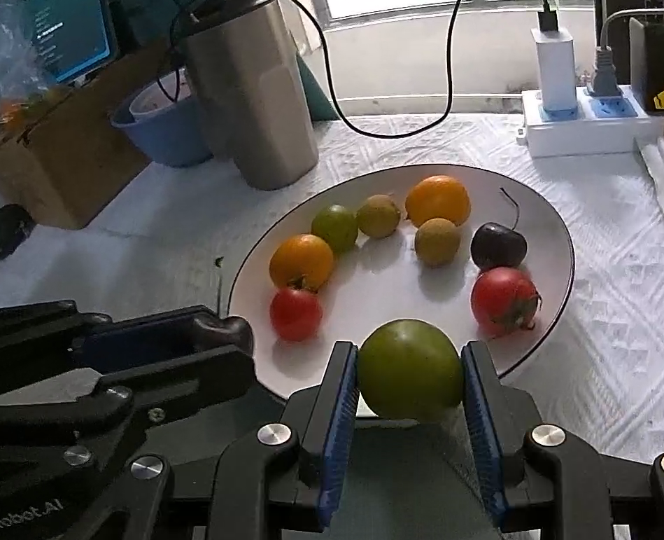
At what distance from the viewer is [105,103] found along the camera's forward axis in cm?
42.9

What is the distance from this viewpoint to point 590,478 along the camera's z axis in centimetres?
6.0

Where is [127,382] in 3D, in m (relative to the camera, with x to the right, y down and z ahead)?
(-0.063, 0.034, 0.117)

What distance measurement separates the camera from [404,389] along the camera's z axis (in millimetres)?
107

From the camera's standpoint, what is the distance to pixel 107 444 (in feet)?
0.307

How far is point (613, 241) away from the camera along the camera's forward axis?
0.669 feet

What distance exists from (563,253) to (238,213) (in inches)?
10.15

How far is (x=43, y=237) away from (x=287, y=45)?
15.82 inches

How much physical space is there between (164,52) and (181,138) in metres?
0.183

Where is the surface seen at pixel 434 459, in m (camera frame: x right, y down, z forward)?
(0.039, 0.078, 0.161)

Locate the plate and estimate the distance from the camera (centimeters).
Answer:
[546,230], 19.6 centimeters

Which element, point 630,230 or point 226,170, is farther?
point 226,170

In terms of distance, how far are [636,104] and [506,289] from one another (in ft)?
0.705

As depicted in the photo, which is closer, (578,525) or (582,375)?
(578,525)

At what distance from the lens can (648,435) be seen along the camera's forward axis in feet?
0.425

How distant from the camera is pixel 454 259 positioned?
229 millimetres

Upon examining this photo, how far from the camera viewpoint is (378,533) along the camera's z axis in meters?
0.146

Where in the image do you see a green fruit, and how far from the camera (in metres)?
[410,369], 0.107 metres

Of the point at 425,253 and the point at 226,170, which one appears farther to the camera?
the point at 226,170
